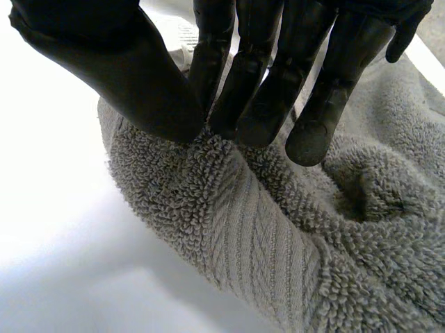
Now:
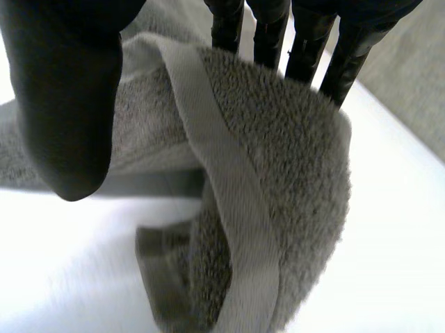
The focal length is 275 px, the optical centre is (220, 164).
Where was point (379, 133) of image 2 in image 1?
out of view
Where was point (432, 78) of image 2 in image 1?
out of view
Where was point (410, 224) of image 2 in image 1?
out of view
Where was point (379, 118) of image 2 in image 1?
out of view
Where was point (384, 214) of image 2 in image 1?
out of view
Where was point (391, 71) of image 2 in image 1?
out of view
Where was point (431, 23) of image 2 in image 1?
out of view
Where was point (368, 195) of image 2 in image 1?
out of view
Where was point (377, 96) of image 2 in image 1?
out of view
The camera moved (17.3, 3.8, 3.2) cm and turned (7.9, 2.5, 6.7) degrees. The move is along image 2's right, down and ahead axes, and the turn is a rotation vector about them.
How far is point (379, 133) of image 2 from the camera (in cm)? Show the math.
In image 1: out of view, so can't triangulate
Estimated depth ≈ 50.2 cm
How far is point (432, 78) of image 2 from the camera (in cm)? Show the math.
In image 1: out of view, so can't triangulate
Estimated depth ≈ 50.5 cm
